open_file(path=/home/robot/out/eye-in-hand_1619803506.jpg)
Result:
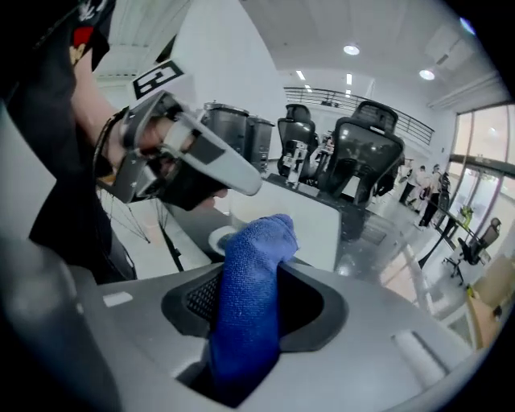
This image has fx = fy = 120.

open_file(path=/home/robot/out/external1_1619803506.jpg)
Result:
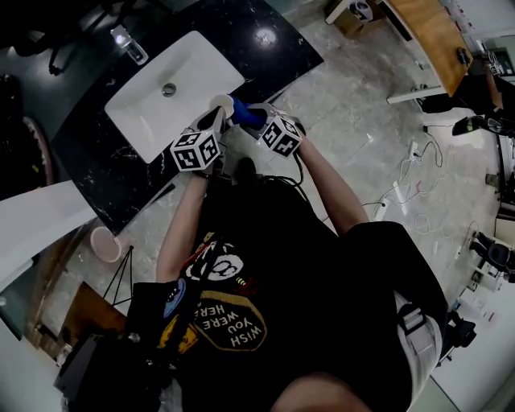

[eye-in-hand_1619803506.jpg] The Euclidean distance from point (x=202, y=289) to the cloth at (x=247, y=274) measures 1.3 inches.
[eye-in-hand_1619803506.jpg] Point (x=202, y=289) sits 2.6 inches from the camera.
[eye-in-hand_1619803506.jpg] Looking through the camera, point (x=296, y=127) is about 41.2 inches away.
